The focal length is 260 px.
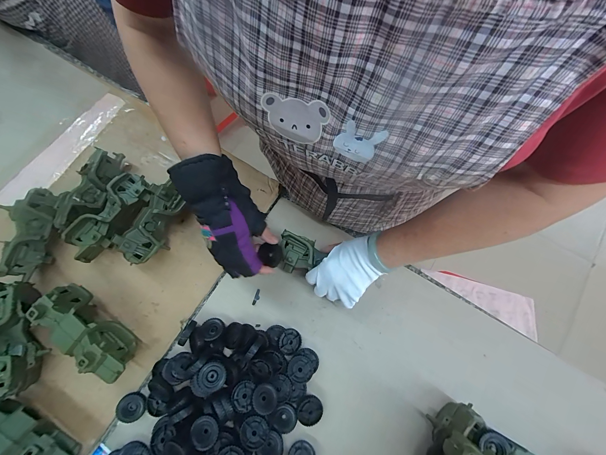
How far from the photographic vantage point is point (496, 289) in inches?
28.79

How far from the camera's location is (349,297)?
419 mm

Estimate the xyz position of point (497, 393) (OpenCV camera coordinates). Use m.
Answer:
(0.341, 0.291, 0.455)

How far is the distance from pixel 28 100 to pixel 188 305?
73.8 cm

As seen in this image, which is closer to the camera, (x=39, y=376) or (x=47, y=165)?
(x=39, y=376)

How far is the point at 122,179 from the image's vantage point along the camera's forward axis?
19.98 inches

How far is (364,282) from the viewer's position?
0.41 metres

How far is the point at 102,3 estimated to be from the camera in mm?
793

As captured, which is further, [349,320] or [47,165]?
[47,165]

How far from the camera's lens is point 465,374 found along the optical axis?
46.0 cm

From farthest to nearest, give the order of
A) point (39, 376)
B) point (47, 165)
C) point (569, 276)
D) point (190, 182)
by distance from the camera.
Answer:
point (569, 276), point (47, 165), point (39, 376), point (190, 182)

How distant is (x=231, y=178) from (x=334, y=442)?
1.476 ft

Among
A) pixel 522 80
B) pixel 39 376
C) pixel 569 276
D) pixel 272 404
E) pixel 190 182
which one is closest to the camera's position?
pixel 522 80

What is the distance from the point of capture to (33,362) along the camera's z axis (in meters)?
0.44

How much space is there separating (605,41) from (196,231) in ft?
1.86

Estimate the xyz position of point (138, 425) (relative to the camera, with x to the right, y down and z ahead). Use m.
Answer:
(-0.287, 0.344, 0.451)

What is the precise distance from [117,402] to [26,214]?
39.8 cm

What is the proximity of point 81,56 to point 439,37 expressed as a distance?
1.13 meters

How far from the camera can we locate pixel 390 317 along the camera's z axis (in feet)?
1.60

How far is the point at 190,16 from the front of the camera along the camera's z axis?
0.573ft

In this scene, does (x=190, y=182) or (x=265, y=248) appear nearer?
(x=190, y=182)

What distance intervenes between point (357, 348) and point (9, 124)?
1008 mm

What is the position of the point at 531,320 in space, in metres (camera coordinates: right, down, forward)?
(0.613, 0.251, 0.696)
